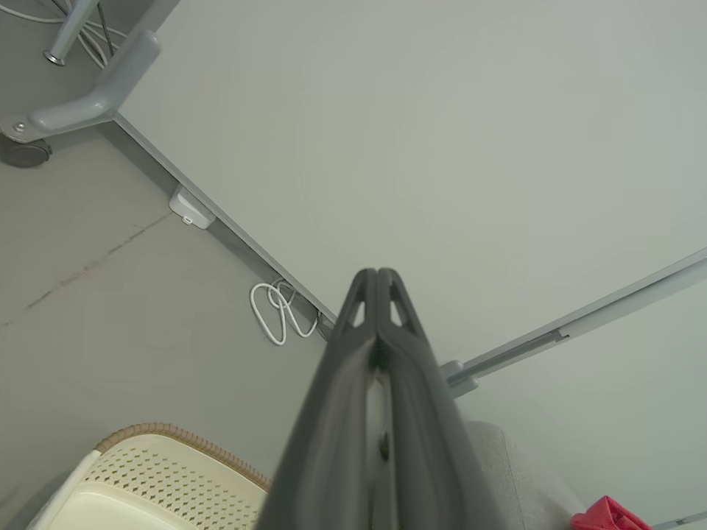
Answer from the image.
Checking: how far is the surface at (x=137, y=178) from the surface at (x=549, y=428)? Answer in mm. 1243 mm.
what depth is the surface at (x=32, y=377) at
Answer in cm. 46.4 cm.
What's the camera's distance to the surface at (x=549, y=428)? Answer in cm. 101.7 cm.
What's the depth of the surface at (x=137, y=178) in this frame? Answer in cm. 75.1 cm.
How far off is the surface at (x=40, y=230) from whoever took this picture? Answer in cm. 56.0 cm.
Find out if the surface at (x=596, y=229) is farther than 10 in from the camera Yes.
